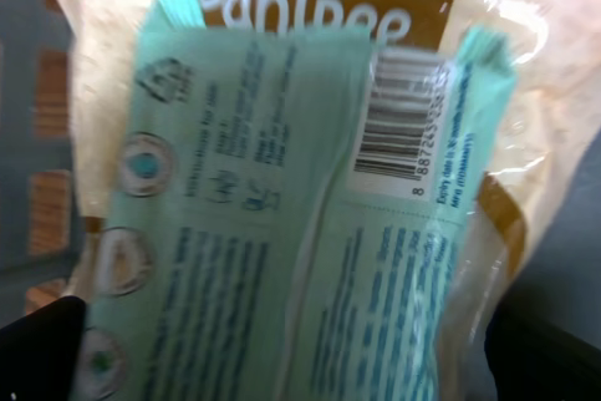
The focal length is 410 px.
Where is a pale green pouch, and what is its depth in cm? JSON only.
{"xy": [305, 156], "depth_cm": 7.9}
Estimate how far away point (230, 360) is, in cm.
7.5
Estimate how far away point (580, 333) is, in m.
0.101
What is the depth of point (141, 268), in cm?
7.8
